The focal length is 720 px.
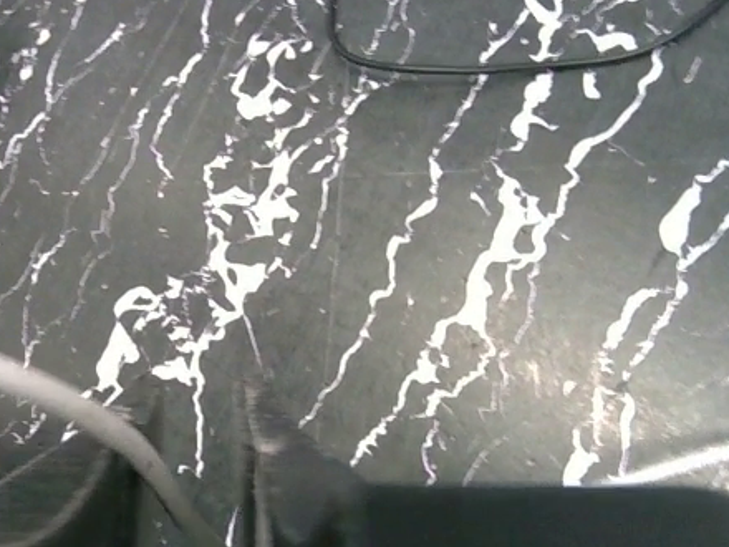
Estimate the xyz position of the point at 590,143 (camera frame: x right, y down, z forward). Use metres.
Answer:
(0.087, -0.051, 0.307)

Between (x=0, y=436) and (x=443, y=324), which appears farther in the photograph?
(x=0, y=436)

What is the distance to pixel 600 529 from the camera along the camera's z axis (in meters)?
0.035

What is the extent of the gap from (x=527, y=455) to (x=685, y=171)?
0.403 ft

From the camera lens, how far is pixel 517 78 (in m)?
0.318

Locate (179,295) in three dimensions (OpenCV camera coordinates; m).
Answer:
(-0.085, 0.010, 0.321)

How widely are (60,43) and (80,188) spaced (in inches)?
3.35

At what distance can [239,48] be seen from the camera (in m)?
0.345

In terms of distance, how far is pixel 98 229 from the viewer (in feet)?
1.103

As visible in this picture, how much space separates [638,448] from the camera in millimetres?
279

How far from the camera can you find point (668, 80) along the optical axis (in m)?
0.308

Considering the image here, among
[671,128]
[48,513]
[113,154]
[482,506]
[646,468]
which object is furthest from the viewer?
[113,154]

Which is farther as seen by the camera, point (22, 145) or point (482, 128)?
point (22, 145)

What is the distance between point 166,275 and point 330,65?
0.122 meters

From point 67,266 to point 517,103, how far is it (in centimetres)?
21.8

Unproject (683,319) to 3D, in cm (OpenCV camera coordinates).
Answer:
(11.4, 1.7, 28.7)

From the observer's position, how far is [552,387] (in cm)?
28.8

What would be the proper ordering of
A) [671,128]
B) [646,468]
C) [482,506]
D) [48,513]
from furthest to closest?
[671,128]
[646,468]
[48,513]
[482,506]

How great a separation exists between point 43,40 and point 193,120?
0.107 metres

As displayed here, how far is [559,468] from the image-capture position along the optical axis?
0.924 feet

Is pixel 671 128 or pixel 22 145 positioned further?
pixel 22 145

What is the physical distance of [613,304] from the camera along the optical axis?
29.2cm

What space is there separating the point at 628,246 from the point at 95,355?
0.231m
